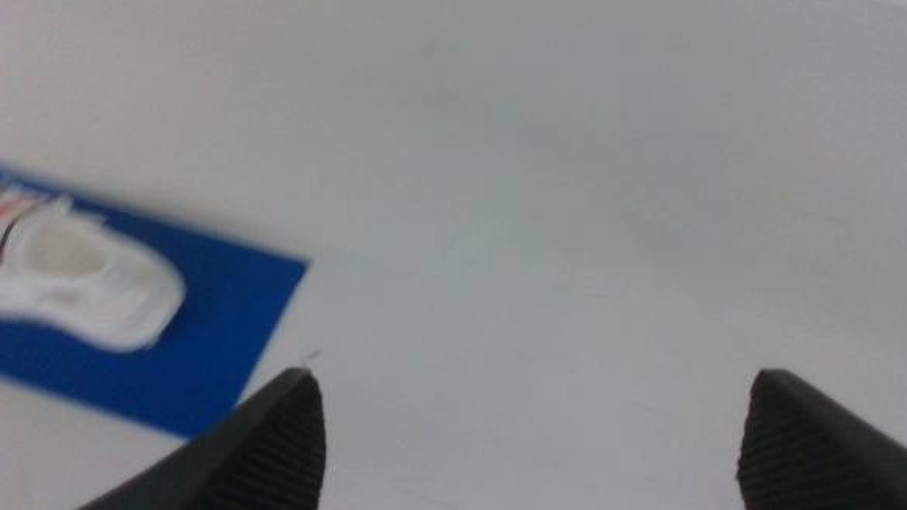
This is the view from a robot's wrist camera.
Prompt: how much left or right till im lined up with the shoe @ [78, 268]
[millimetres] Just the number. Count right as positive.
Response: -208

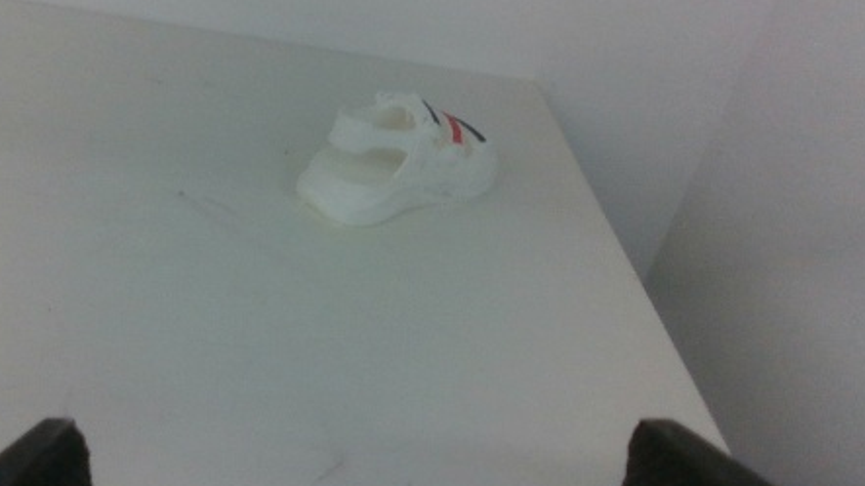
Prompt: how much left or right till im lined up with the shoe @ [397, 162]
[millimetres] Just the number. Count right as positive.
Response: 37

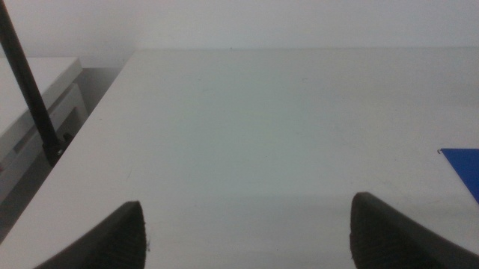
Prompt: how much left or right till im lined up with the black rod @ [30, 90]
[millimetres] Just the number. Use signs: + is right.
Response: -251

